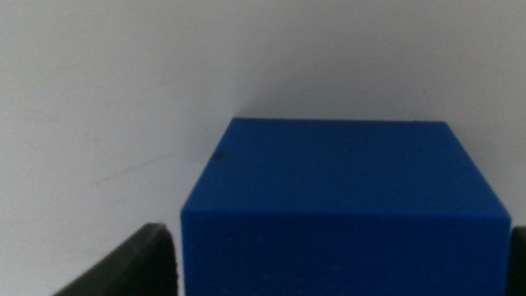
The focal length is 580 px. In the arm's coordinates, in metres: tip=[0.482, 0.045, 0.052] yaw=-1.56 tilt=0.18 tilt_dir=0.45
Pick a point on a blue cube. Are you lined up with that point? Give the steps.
Blue cube: at (347, 222)
Spot straight below the gripper: (340, 265)
Offset right in the image ≈ 0.001 m
Offset up in the image ≈ 0.018 m
Image right, in the arm's axes = (cos(yaw), sin(yaw)) = (cos(-1.56), sin(-1.56)) = (0.011, -1.000)
Image up, in the arm's axes = (-sin(yaw), cos(yaw)) = (1.000, 0.011)
Move = offset right × image right + offset up × image up = 0.001 × (0.011, -1.000) + 0.018 × (1.000, 0.011) = (0.018, -0.001) m
Goal = tip + move = (0.482, 0.045) + (0.018, -0.001) = (0.500, 0.044) m
Length of the move = √(0.018² + (-0.001)²) = 0.018 m
Lined up (within 0.02 m)? 0.018 < 0.02, so yes
